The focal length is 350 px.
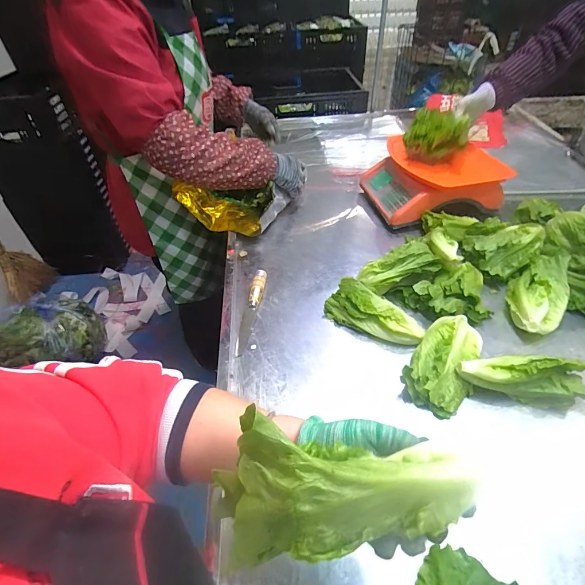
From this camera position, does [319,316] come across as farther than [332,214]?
No

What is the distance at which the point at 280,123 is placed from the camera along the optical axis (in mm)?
1440

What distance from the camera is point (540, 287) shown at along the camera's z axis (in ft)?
2.074

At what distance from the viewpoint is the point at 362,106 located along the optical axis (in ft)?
4.786

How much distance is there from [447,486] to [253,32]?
2.202 metres

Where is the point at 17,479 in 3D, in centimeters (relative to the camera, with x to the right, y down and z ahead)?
(-14.0, 9.5, 17.8)

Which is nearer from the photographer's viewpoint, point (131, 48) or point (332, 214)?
point (131, 48)

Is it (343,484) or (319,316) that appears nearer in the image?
(343,484)

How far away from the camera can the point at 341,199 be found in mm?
1023

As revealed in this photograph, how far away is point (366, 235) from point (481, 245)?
0.266 metres

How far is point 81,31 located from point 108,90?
93 millimetres

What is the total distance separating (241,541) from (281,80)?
7.116 feet

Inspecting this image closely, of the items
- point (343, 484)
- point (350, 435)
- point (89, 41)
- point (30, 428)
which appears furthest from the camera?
point (89, 41)

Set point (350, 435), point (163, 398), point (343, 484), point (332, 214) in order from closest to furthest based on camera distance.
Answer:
point (343, 484), point (350, 435), point (163, 398), point (332, 214)

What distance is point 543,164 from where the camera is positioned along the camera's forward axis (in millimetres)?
1080

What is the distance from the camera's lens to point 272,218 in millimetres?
893

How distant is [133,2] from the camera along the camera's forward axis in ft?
1.915

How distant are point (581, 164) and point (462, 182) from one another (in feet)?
1.821

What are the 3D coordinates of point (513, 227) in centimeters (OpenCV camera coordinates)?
(45.7, -13.3, 72.2)

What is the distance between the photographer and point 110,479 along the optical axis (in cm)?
21.9

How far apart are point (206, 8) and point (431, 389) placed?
218.7 centimetres

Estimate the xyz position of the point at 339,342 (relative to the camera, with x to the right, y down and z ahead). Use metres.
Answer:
(0.085, 0.090, 0.627)

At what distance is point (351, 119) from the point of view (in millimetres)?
1470
